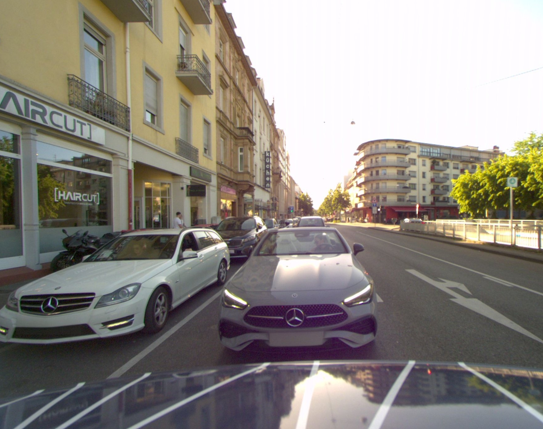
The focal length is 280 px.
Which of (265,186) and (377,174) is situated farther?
(377,174)

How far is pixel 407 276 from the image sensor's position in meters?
7.09

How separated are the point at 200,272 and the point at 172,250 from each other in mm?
657

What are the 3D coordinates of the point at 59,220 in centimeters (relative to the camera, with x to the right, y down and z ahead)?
(-819, 24, 1272)

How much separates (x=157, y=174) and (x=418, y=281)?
501 inches

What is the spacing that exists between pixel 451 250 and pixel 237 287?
12.9 meters

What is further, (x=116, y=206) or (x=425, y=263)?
(x=116, y=206)

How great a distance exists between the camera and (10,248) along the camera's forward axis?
749 cm

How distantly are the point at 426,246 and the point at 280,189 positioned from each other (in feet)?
134

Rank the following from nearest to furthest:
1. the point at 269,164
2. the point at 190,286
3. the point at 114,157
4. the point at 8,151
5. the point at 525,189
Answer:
the point at 190,286, the point at 8,151, the point at 114,157, the point at 525,189, the point at 269,164

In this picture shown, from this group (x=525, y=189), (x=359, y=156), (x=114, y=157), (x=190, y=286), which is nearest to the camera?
(x=190, y=286)

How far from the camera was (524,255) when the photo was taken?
9.51 metres

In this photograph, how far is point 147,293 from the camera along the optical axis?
164 inches

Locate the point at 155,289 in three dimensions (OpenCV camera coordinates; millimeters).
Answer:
(-1611, 1080, 4359)

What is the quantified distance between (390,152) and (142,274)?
60.3 meters

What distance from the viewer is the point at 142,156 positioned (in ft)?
39.1

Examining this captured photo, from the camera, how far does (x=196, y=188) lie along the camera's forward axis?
1554cm

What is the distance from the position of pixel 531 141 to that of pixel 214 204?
1887 inches

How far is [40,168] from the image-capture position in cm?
823

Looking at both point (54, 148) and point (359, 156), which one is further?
point (359, 156)

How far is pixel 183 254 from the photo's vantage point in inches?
236

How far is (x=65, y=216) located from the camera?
12.7m

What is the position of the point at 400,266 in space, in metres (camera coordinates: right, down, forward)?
(4.20, 1.69, 8.52)
